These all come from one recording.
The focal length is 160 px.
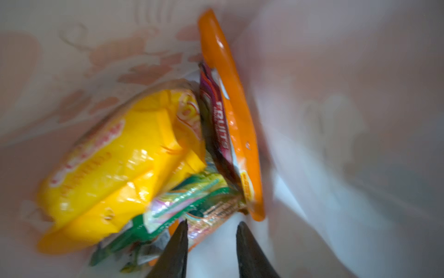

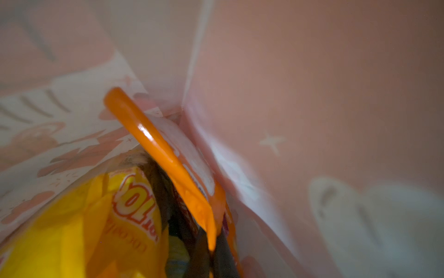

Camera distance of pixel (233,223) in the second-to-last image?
185 mm
